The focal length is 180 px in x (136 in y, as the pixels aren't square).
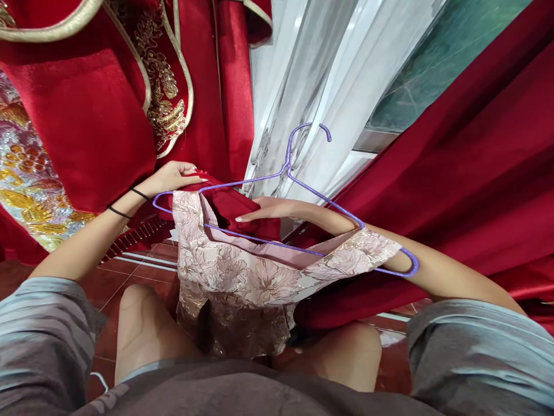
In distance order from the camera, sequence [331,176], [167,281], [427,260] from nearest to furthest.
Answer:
[427,260] → [331,176] → [167,281]

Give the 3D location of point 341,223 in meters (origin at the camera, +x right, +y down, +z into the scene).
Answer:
(0.087, 0.029, 0.285)

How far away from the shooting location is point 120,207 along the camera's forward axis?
0.231m

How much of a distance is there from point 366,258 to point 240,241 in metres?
0.193

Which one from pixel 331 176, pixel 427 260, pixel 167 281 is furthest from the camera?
pixel 167 281

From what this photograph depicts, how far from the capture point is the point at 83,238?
0.642 ft

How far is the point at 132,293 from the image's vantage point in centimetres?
44.9

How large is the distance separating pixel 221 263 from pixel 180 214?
0.144m

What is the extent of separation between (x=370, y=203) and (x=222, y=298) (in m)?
0.480

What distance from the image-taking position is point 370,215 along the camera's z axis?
52.5 centimetres

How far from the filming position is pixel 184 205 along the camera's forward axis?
27.8cm

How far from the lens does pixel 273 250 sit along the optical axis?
365 mm

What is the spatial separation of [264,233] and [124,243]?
32.9cm

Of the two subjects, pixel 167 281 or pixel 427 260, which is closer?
pixel 427 260

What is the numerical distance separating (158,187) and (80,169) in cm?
10.2

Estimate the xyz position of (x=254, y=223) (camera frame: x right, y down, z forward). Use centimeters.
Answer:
(-4.3, 3.9, 34.3)

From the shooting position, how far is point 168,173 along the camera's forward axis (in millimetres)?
279

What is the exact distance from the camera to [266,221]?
0.332 m

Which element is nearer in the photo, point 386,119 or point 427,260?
point 427,260

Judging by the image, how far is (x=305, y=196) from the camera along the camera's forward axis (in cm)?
66.5

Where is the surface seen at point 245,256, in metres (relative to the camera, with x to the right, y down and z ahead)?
(-0.062, 0.125, 0.345)

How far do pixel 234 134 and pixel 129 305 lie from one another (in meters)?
0.663
